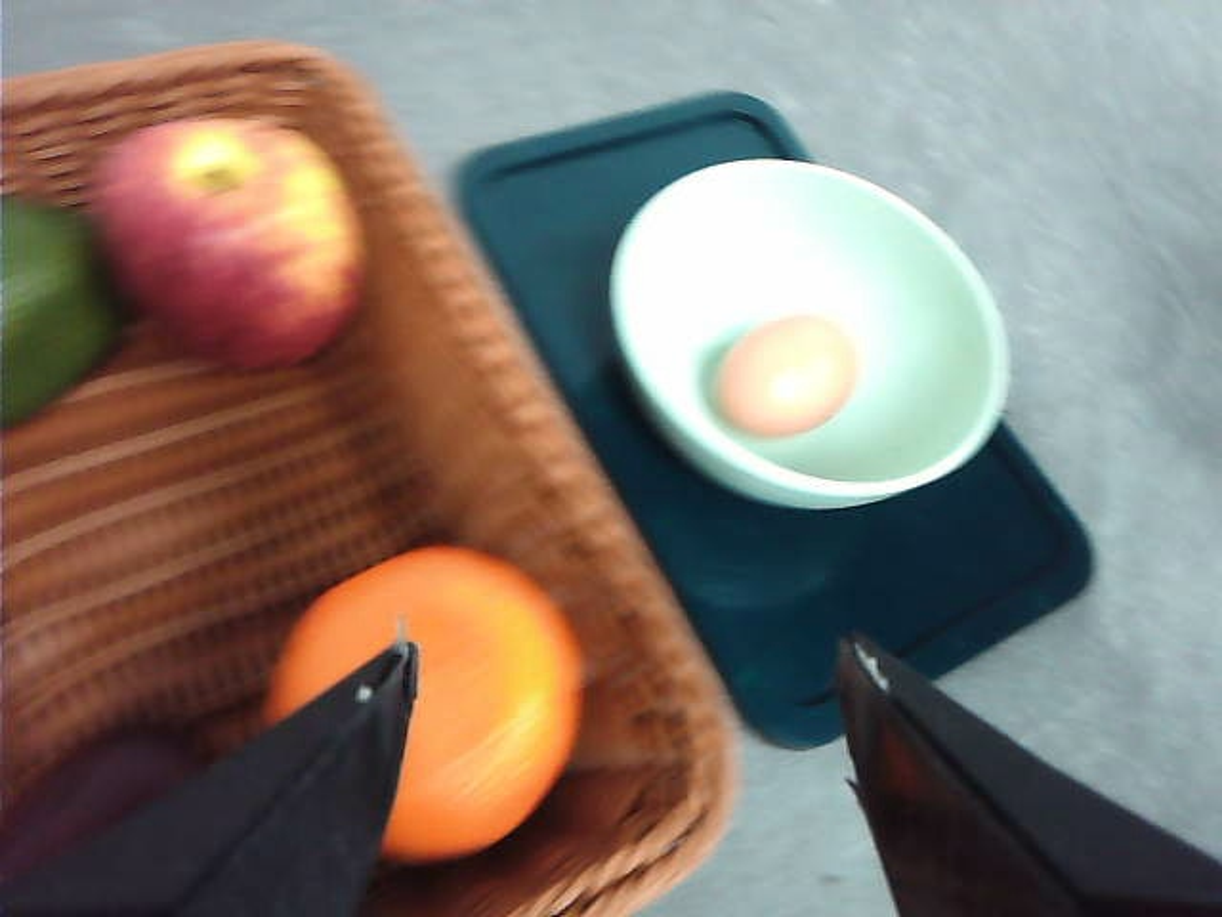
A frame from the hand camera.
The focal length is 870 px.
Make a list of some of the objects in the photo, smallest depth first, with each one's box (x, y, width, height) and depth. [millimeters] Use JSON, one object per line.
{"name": "dark purple vegetable", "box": [0, 734, 200, 147], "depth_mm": 188}
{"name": "orange fruit", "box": [265, 546, 315, 316], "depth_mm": 209}
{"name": "red yellow apple", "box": [94, 118, 269, 251], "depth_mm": 247}
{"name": "green vegetable", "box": [0, 197, 122, 231], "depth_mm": 255}
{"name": "brown woven basket", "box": [0, 42, 733, 875], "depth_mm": 274}
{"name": "dark teal tray", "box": [460, 94, 630, 653], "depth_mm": 332}
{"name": "brown egg", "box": [716, 315, 141, 122], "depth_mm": 334}
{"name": "light green bowl", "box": [611, 160, 397, 348], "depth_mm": 346}

